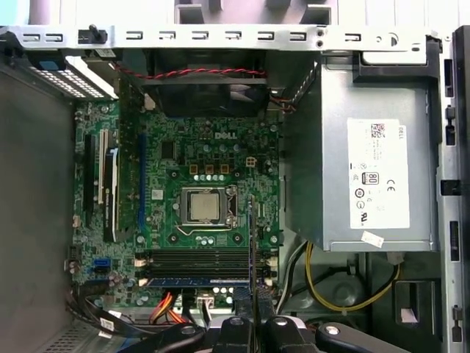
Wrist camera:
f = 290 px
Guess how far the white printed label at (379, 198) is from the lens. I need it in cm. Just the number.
20.5
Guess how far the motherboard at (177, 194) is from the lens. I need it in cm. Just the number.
34.4
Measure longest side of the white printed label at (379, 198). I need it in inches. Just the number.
3.0
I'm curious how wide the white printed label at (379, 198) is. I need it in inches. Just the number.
1.7
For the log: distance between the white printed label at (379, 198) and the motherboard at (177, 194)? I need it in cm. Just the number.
21.9
